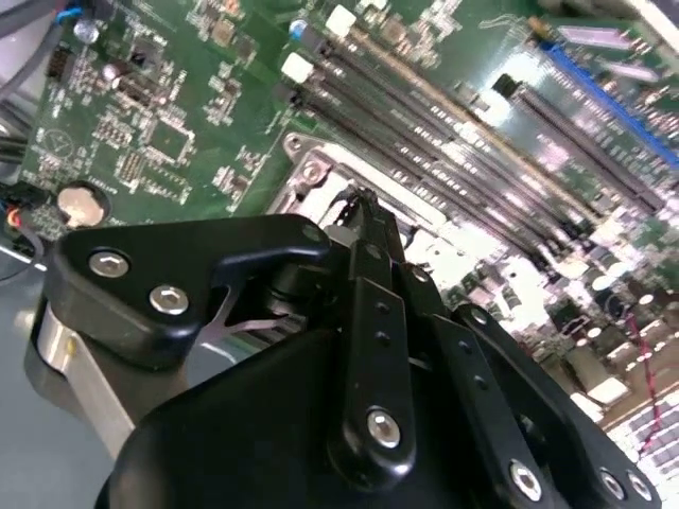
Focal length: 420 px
For this photo, is the surface at (249, 164) or the surface at (102, 234) closer to the camera?
Answer: the surface at (102, 234)
Depth to the surface at (316, 273), please. No need to be exact.
Answer: 11 centimetres
The surface at (392, 493) and the surface at (485, 147): which of them is farther from the lens?
Answer: the surface at (485, 147)
What's the distance from my viewpoint to the surface at (439, 119)? No need to be exact.
Answer: 17 centimetres
is the camera less than 10 centimetres away from the surface at (210, 18)
Yes or no?
Answer: no
